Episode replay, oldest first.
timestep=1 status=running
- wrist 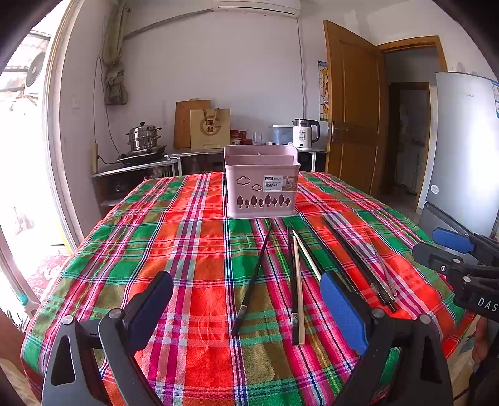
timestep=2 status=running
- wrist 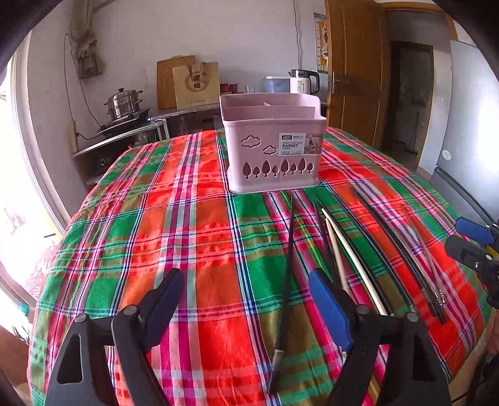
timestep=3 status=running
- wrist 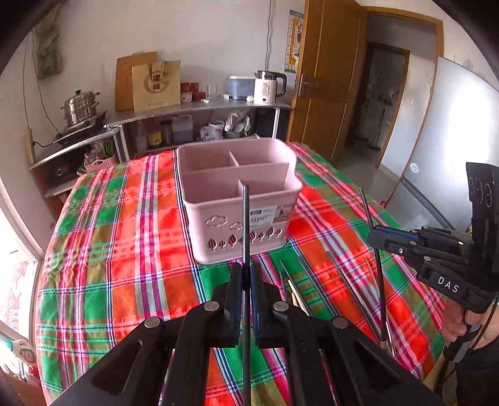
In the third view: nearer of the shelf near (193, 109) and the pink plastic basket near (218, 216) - The pink plastic basket.
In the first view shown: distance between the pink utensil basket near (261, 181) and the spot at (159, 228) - 22.0 cm.
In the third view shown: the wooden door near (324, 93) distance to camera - 118.0 cm.
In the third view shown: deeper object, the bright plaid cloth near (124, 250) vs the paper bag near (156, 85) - The paper bag.
